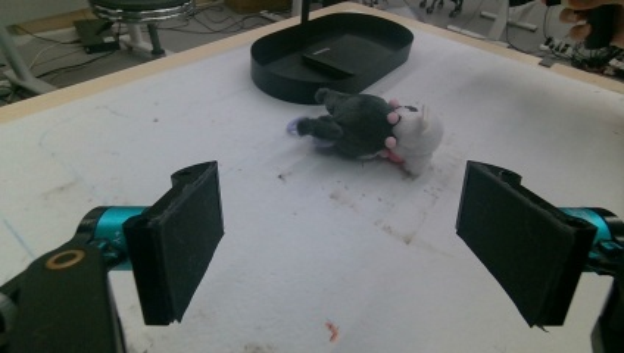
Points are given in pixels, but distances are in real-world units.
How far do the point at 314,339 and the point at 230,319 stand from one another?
0.171ft

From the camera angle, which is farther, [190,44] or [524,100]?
[190,44]

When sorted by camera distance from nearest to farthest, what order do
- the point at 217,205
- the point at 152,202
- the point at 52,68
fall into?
the point at 217,205 → the point at 152,202 → the point at 52,68

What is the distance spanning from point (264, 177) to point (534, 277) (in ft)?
0.768

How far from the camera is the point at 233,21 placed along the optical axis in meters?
2.346

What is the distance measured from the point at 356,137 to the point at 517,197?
0.215 meters

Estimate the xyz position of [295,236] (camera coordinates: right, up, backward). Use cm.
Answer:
(-1.3, -4.5, -24.3)

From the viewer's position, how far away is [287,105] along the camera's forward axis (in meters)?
0.378

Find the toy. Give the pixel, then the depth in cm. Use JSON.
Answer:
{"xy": [368, 128], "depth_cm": 28.8}

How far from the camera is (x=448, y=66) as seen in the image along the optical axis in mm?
504

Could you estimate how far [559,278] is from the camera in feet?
0.222

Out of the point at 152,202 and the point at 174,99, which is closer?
the point at 152,202

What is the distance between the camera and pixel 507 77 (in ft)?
1.634

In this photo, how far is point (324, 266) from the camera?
0.226 meters

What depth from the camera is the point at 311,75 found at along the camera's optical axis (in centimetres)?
43.5

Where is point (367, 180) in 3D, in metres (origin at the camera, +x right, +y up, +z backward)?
(0.051, -0.003, -0.295)

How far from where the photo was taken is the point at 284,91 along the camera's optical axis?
1.232ft

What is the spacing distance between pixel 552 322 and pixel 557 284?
11 millimetres
